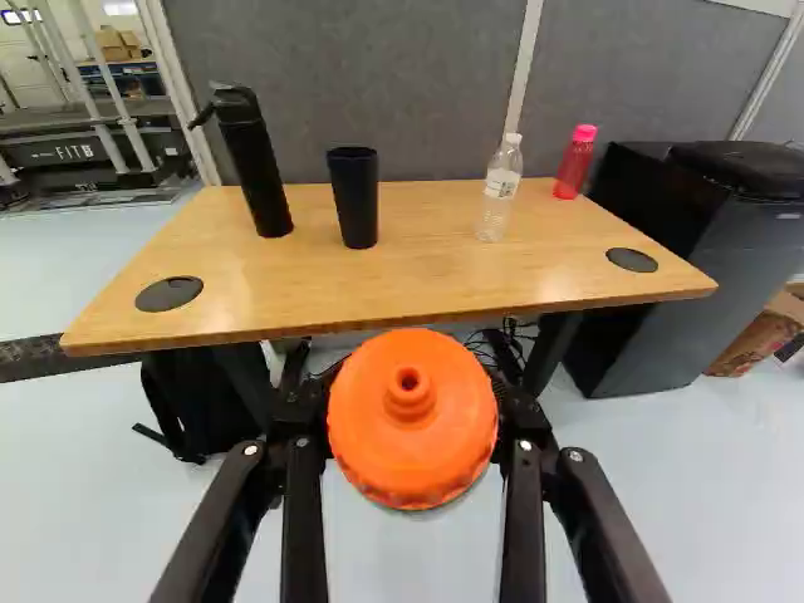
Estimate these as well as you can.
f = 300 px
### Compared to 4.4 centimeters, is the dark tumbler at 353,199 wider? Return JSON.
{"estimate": true}

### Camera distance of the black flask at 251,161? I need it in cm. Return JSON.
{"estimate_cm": 52.3}

